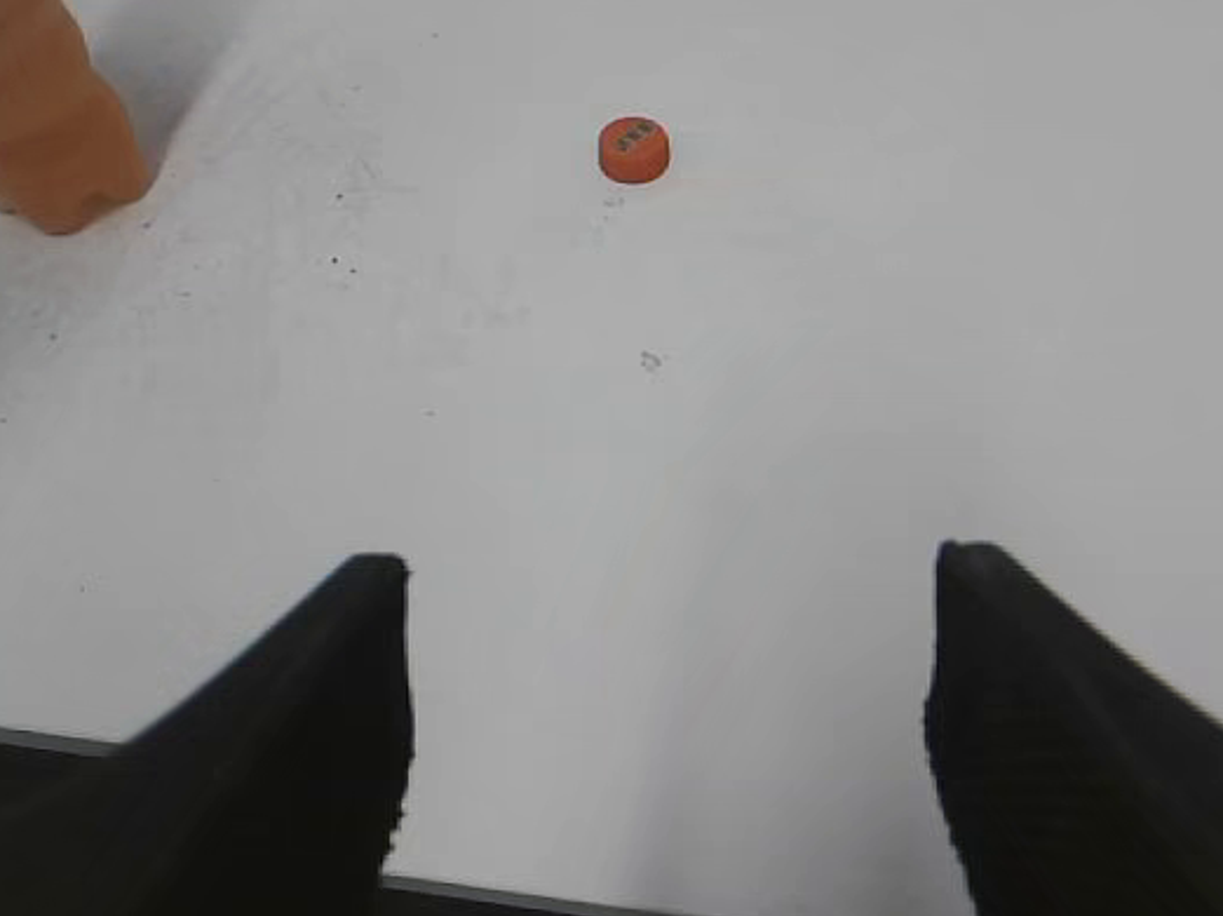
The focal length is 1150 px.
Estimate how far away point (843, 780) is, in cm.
32.9
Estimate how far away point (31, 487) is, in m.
0.384
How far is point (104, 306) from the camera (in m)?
0.430
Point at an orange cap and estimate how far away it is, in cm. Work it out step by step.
Position in the image: (632, 142)
Edges: (599, 150), (670, 150)
Size in the image = 670 − 599 = 71 px
Physical size ≈ 2.9 cm
Distance from the camera = focal length × physical size ÷ size in the image = 1150 × 2.9 ÷ 71 = 47.0 cm
